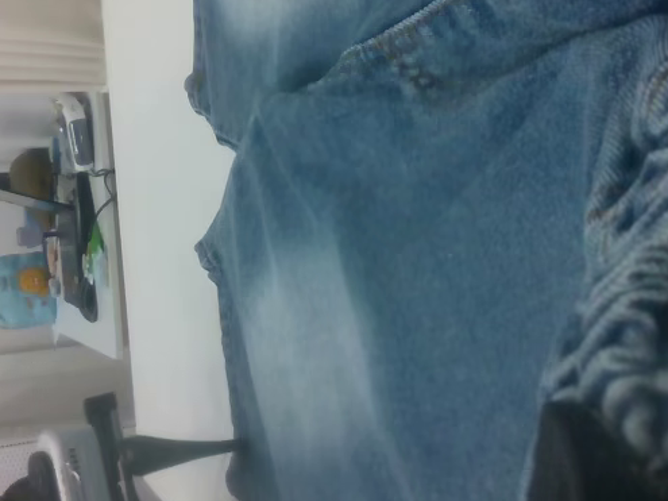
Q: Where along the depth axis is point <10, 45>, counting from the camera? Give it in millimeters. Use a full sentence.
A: The estimated depth of point <10, 45> from the camera is 953 mm.
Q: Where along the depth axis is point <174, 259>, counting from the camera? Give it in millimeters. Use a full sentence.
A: The estimated depth of point <174, 259> from the camera is 706 mm.
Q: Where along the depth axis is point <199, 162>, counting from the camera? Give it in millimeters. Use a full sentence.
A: The estimated depth of point <199, 162> from the camera is 606 mm.
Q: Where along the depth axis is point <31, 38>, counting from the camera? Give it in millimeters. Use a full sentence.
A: The estimated depth of point <31, 38> from the camera is 958 mm.
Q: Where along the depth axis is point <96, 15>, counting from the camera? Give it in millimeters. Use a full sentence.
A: The estimated depth of point <96, 15> from the camera is 996 mm.
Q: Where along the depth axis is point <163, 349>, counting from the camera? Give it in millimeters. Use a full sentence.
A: The estimated depth of point <163, 349> from the camera is 774 mm.
